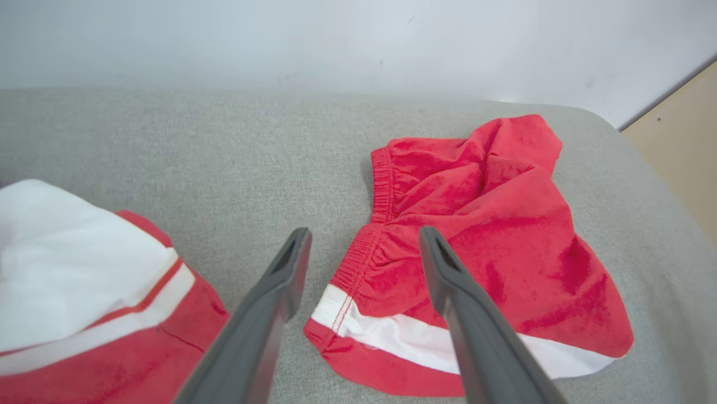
(1) Does the spot at <172, 306> fall at a range of less than 51 mm from the camera?
Solution: No.
(2) So how far away from us is the spot at <319, 346> in this picture? Use mm.
Solution: 156
(3) Estimate the distance from the camera to the spot at <393, 230>. Use mm.
Solution: 187
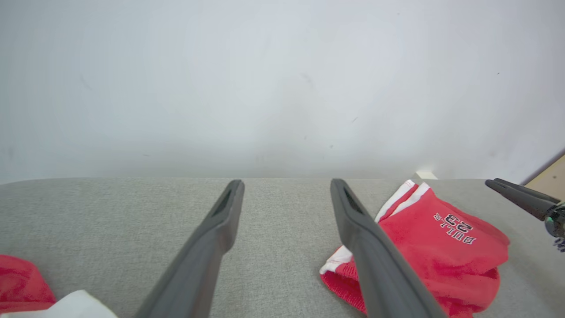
(4) Does the spot at <65, 282> fall at a range of less than 360 mm from the camera?
Solution: Yes.
(5) So how far away from us is the spot at <85, 46> in this picture? Use mm.
Solution: 338
(6) Estimate the distance from the camera to the spot at <180, 60>. Use mm.
Solution: 388
